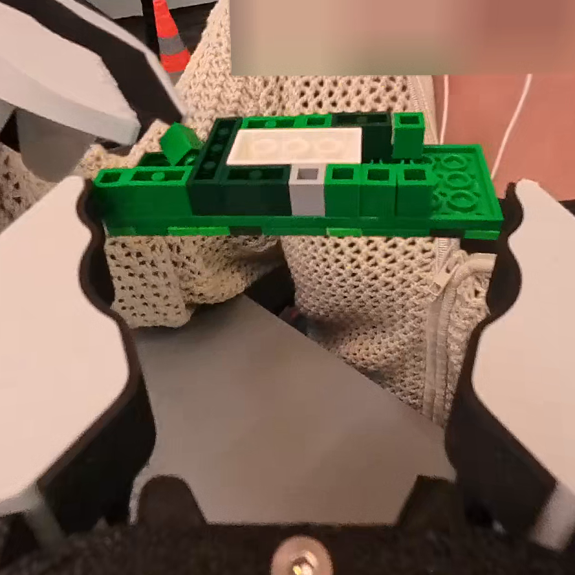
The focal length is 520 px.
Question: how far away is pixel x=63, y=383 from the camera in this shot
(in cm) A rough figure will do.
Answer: Approximately 8 cm.

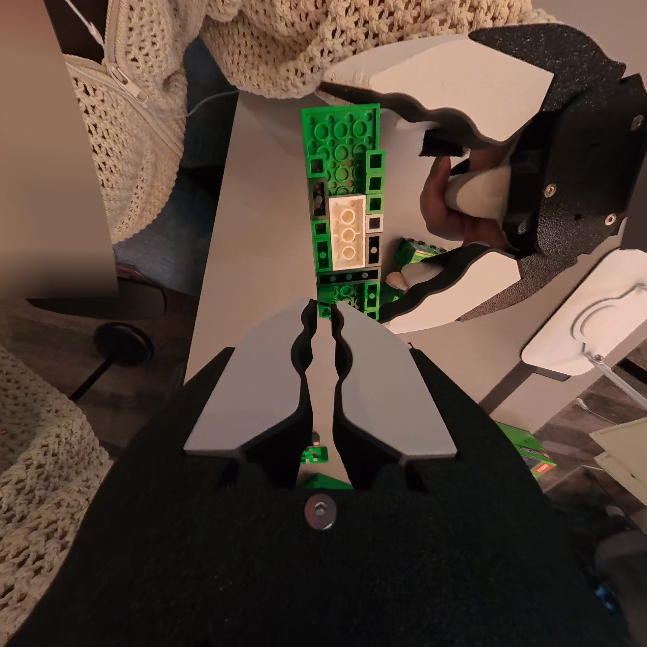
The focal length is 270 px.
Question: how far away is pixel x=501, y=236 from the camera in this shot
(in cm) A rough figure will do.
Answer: Approximately 16 cm.

